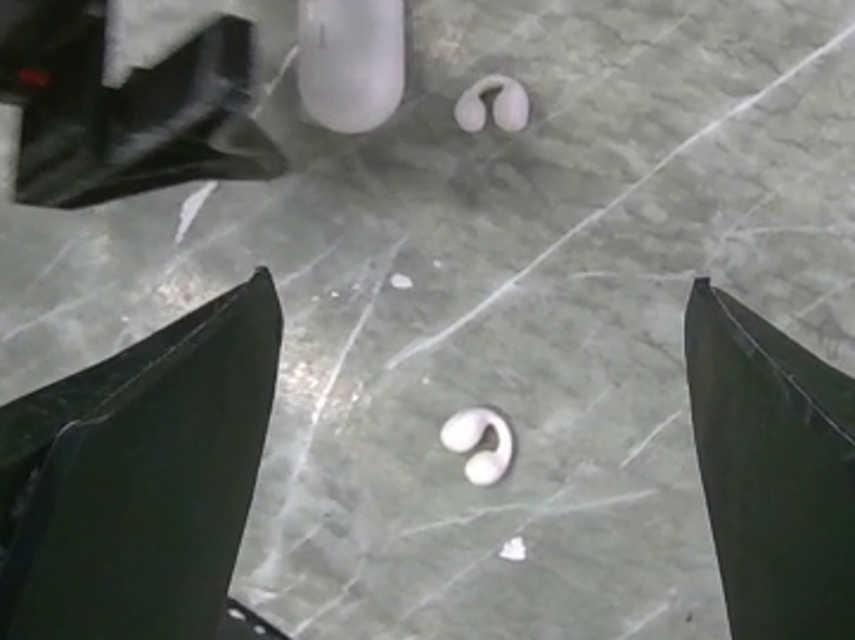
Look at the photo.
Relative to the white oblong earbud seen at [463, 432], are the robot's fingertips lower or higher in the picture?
The robot's fingertips are higher in the picture.
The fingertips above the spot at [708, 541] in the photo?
Yes.
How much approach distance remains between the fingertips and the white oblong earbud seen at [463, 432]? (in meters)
Close to 0.067 m.
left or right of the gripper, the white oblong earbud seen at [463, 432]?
From what I can see, left.
